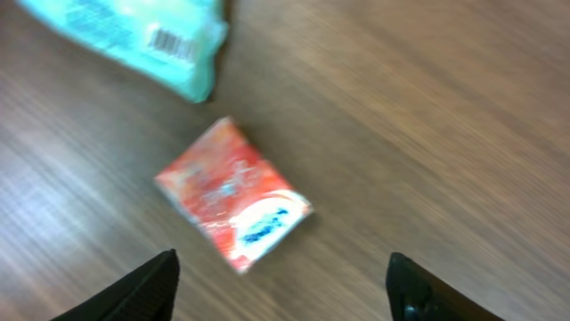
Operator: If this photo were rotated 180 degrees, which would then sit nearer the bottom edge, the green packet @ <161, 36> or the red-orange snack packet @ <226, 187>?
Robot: the green packet
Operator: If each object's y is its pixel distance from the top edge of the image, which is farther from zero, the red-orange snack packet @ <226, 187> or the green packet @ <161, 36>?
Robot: the red-orange snack packet
